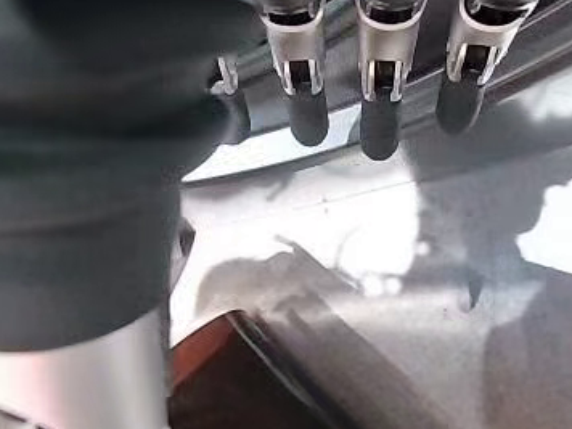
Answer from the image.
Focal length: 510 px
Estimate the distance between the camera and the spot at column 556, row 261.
It's about 45.8 cm away.
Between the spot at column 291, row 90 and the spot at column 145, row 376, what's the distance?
Estimated: 12.8 cm.
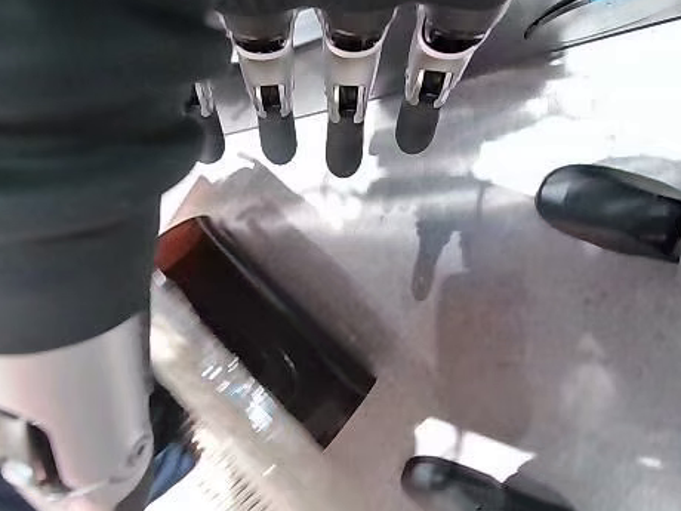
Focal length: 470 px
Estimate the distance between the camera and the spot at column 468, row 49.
It's about 13.5 cm away.
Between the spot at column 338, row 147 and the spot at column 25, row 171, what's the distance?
Estimated: 14.1 cm.
